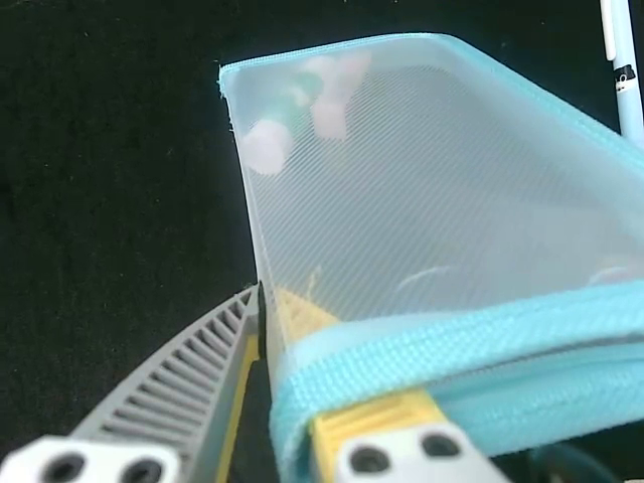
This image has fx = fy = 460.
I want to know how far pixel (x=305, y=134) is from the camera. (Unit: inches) 8.8
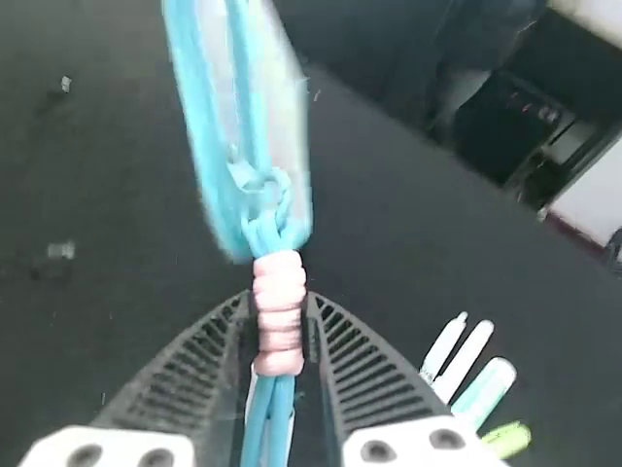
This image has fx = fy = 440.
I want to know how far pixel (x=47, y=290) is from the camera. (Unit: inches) 10.5
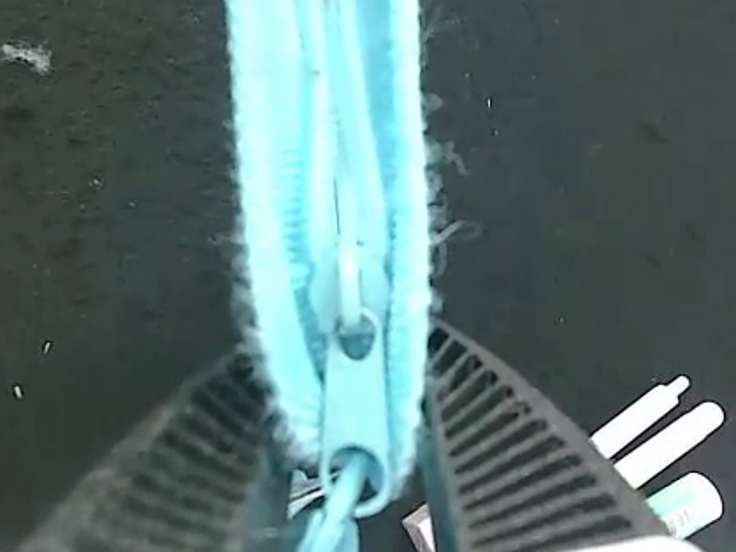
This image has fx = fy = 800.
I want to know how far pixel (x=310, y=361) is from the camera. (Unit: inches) 4.5
